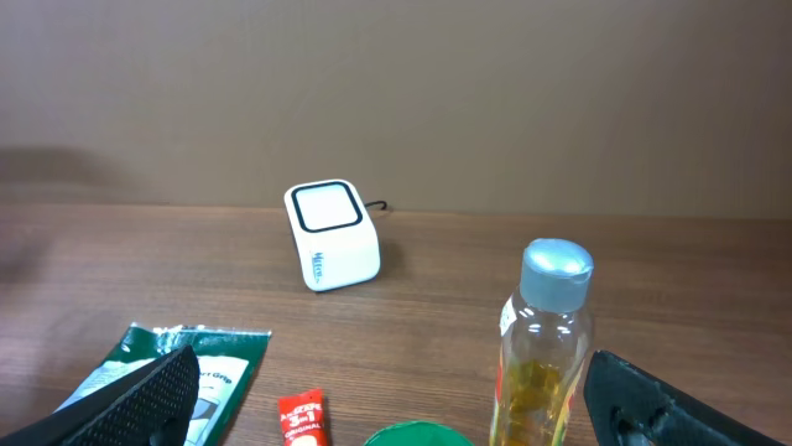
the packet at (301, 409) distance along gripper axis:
14 centimetres
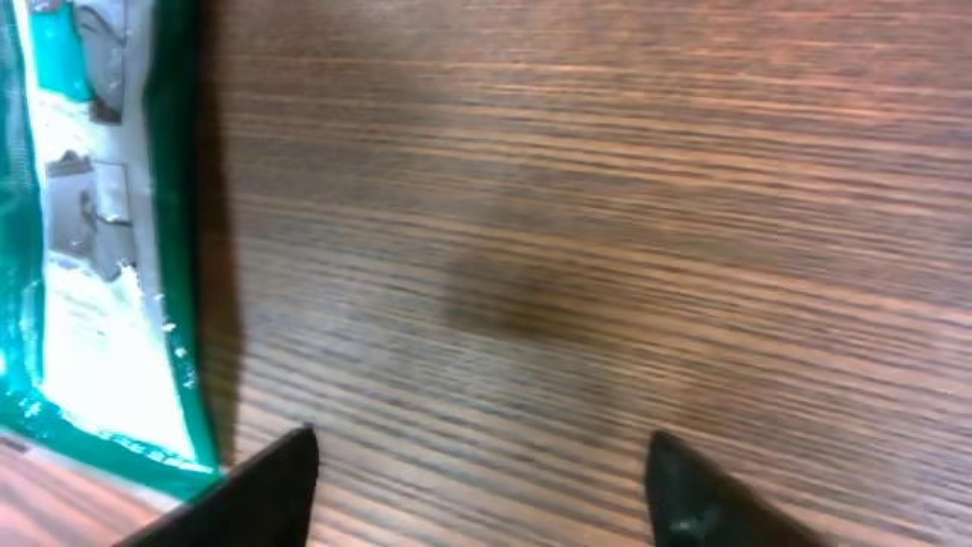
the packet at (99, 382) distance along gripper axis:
5 centimetres
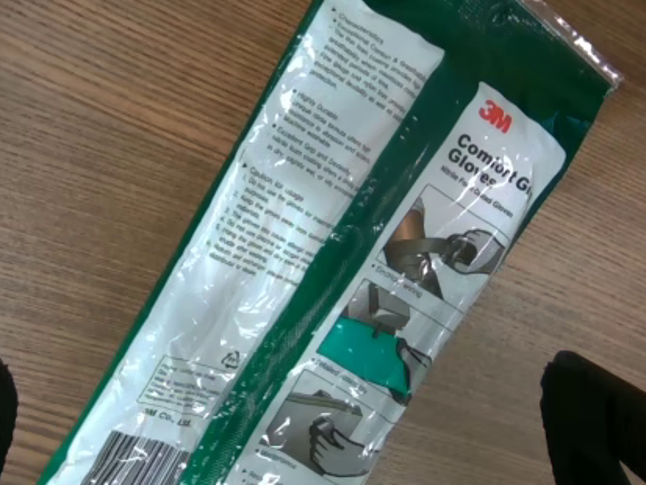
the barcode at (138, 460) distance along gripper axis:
7 centimetres
